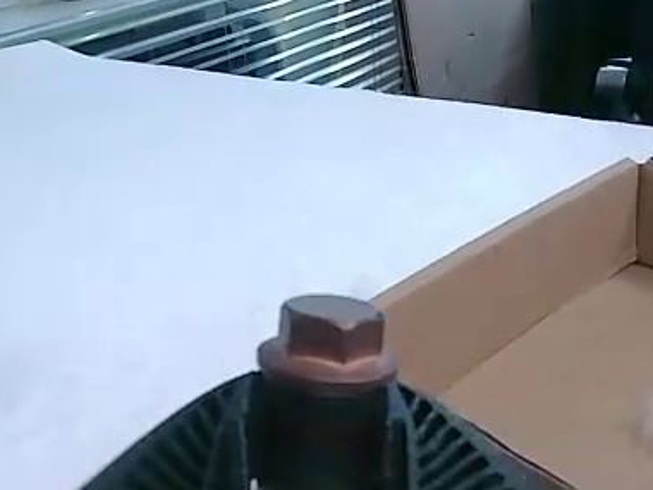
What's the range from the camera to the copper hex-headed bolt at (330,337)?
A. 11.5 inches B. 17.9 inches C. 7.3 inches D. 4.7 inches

D

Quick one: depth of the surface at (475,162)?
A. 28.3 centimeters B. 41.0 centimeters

B

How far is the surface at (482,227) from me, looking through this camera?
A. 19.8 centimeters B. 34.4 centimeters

B

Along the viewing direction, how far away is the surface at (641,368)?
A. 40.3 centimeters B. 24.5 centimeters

B

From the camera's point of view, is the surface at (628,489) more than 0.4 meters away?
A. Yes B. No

B

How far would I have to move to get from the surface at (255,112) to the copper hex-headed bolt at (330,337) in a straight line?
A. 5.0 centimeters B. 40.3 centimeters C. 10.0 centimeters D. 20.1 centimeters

B

